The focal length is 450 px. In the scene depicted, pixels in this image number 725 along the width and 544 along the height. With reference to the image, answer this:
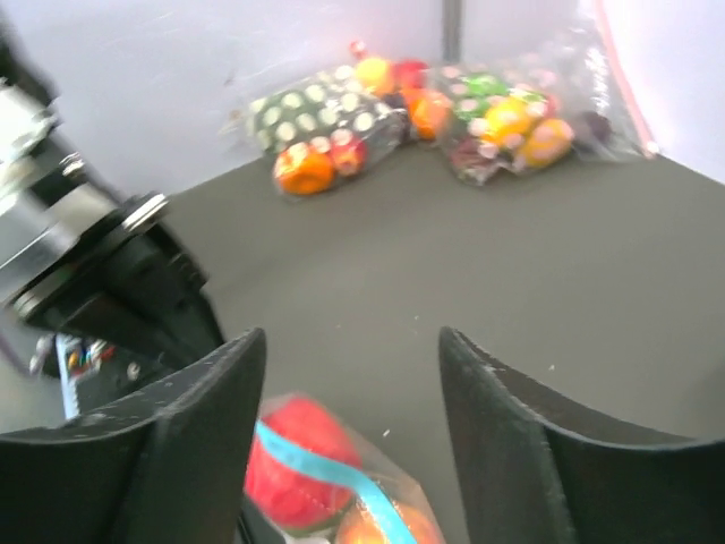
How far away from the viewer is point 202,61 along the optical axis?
0.718 metres

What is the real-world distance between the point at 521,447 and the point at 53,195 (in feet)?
0.539

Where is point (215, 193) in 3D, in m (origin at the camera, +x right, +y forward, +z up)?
(-0.245, 0.740, 0.138)

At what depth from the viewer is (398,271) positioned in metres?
0.577

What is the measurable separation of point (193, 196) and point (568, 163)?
1.981ft

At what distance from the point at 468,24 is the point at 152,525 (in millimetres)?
1021

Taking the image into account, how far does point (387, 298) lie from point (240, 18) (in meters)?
0.522

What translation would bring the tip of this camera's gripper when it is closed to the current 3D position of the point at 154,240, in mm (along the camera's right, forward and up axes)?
(-110, 93, 39)

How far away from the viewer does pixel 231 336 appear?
0.542 m

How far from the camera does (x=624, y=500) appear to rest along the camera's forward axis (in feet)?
0.173

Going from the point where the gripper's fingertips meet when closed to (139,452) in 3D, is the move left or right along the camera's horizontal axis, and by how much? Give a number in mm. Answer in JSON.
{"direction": "left", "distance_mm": 29}

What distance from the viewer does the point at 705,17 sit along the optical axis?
54.7 cm

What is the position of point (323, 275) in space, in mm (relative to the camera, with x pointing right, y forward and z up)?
(-51, 586, 0)

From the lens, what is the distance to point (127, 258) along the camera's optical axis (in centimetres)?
19.6

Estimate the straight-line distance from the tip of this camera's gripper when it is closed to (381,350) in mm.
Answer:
359

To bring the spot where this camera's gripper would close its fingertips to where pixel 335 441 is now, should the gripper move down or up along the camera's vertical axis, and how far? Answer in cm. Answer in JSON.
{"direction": "down", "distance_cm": 8.4}

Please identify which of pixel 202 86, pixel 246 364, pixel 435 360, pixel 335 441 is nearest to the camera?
pixel 246 364

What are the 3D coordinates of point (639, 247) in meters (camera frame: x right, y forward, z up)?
(0.348, 0.553, 0.035)

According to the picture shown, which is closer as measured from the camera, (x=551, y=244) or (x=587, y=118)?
(x=551, y=244)

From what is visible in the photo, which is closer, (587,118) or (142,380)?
(142,380)

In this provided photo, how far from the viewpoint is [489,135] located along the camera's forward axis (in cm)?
60.3

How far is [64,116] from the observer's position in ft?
2.182

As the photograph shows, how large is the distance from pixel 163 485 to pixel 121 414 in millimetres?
15

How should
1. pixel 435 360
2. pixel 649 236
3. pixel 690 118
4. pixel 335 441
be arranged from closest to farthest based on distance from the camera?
pixel 335 441, pixel 435 360, pixel 649 236, pixel 690 118

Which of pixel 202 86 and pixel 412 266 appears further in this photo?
pixel 202 86

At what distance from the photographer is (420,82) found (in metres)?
0.749

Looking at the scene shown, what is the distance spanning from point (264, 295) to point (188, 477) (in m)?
0.505
